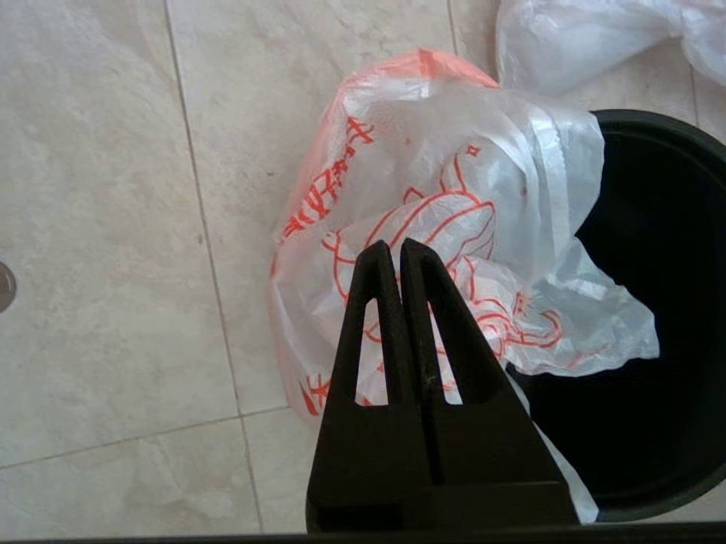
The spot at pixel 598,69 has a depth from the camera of 52.6 centimetres.
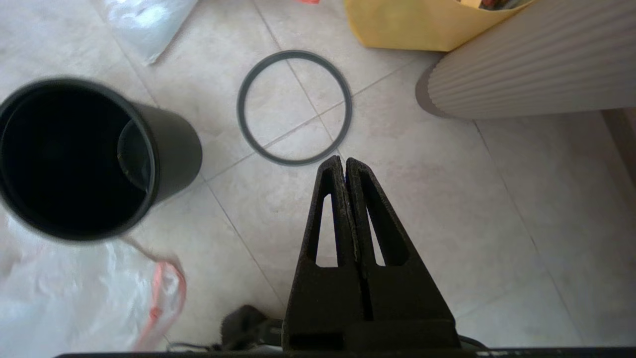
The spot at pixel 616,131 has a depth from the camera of 73.6 centimetres.
